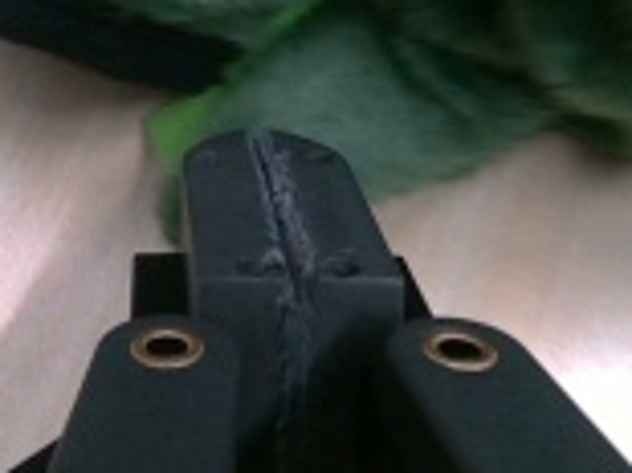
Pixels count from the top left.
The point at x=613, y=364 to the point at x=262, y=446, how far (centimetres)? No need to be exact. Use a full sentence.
The Euclidean distance from the point at x=613, y=364 to the point at x=262, y=446 measures 7 cm.
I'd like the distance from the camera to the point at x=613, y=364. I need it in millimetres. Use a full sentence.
From the viewpoint of this photo, the point at x=613, y=364 is 138 mm away.
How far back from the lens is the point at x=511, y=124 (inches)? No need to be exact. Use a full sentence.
The distance from the camera to the point at x=511, y=124 is 5 in.
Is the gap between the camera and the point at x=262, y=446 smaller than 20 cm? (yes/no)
Yes.
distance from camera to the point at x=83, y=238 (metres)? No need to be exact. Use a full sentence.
The camera sees the point at x=83, y=238 at a depth of 0.13 m.
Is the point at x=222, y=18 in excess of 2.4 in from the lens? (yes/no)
Yes.
